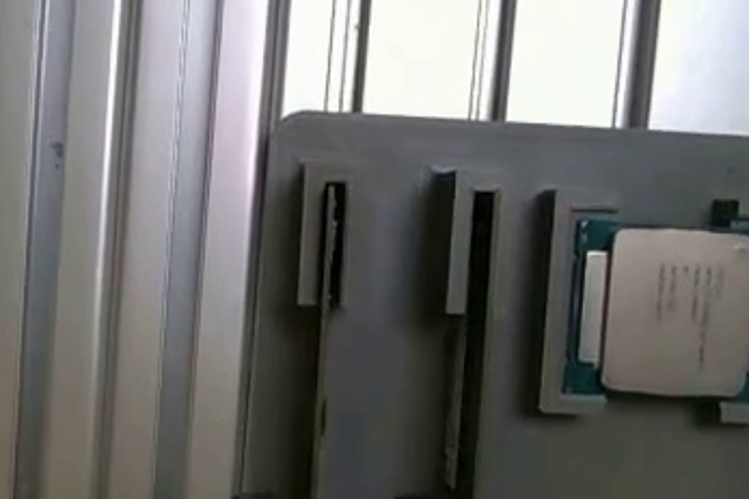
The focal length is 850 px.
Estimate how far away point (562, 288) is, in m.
0.22
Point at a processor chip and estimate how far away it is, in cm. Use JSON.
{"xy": [681, 288], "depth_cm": 21.3}
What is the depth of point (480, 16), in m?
0.23
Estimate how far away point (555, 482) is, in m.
0.23
